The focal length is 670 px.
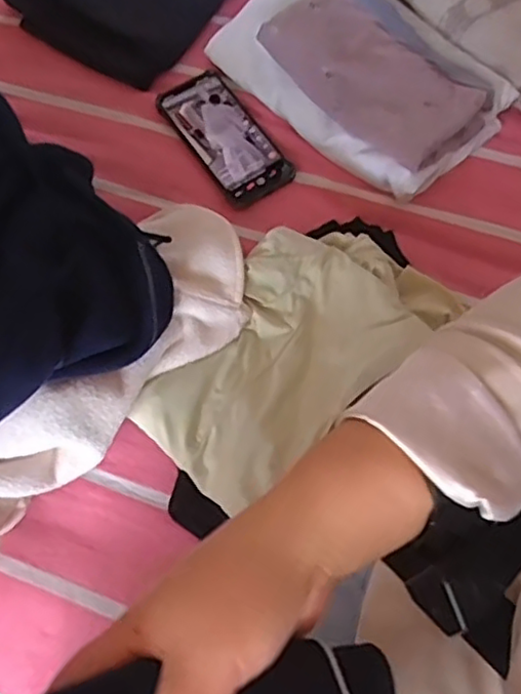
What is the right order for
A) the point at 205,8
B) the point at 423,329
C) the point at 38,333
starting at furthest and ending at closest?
the point at 205,8
the point at 423,329
the point at 38,333

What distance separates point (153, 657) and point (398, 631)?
0.17 m

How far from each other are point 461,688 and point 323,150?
51.4 cm

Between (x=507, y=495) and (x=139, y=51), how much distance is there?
66.6cm

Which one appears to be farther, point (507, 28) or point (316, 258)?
point (507, 28)

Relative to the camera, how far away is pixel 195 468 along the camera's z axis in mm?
531

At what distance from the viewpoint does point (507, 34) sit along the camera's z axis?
2.318 ft

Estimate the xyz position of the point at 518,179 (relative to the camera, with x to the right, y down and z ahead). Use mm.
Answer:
(269, -174, 675)

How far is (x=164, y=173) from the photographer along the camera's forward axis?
69.1cm

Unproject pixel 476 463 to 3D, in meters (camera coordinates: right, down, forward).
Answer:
(0.090, 0.049, 0.279)

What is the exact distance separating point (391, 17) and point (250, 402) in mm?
461

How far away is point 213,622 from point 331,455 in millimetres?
80

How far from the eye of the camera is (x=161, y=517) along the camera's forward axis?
0.57 metres

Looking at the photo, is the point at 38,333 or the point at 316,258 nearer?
the point at 38,333

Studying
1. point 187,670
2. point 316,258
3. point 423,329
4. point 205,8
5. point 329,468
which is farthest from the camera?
point 205,8

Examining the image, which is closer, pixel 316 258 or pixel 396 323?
pixel 396 323

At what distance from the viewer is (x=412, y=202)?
2.202 feet

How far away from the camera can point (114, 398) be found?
52.0cm

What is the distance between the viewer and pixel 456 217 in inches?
25.98

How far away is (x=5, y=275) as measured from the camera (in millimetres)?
453

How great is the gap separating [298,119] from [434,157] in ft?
0.49

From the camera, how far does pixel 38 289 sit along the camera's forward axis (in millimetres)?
469

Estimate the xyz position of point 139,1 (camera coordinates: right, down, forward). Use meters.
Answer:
(-0.141, -0.406, 0.766)
